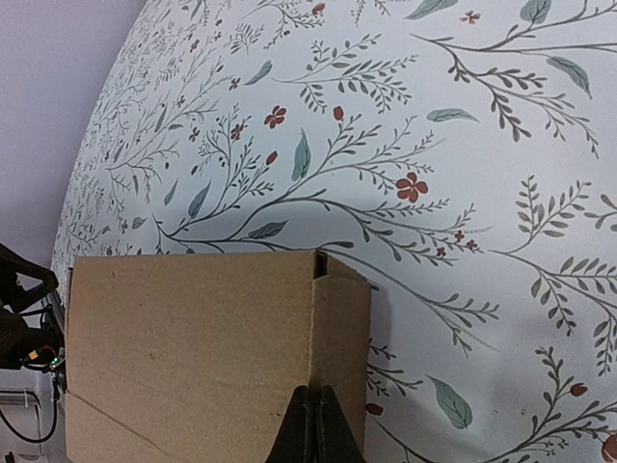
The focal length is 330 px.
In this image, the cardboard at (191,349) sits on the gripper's left.
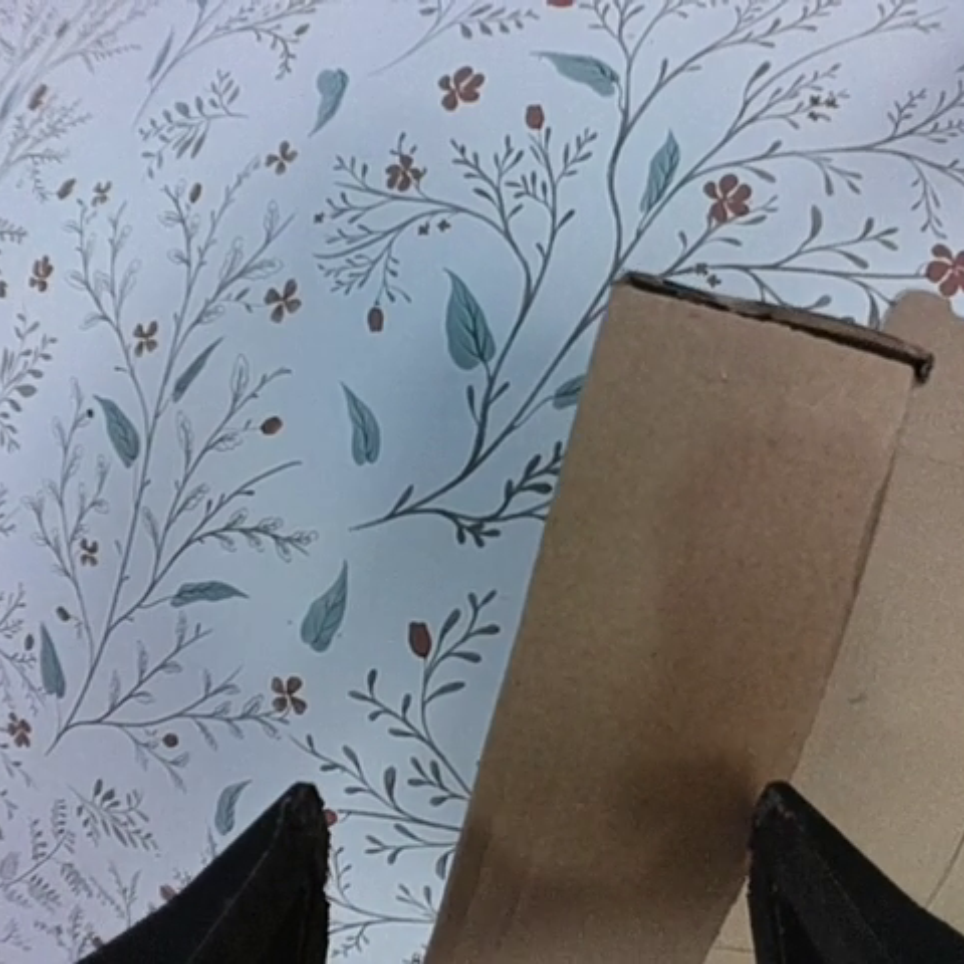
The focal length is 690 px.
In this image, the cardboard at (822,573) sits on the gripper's right.
